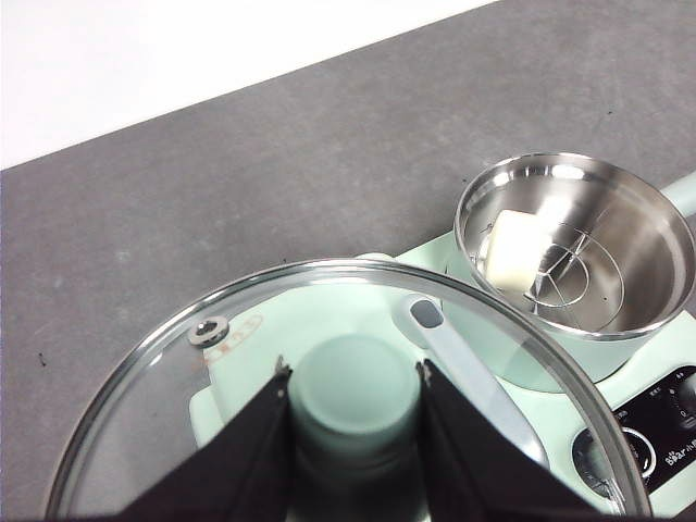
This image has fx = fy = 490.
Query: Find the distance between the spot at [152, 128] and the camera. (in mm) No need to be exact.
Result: 619
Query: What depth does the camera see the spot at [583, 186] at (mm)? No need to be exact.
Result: 380
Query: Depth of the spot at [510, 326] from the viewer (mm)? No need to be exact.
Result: 168
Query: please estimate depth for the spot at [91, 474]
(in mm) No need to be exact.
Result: 136
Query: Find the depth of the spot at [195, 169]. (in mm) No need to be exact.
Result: 576
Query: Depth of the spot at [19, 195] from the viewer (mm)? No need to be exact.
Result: 556
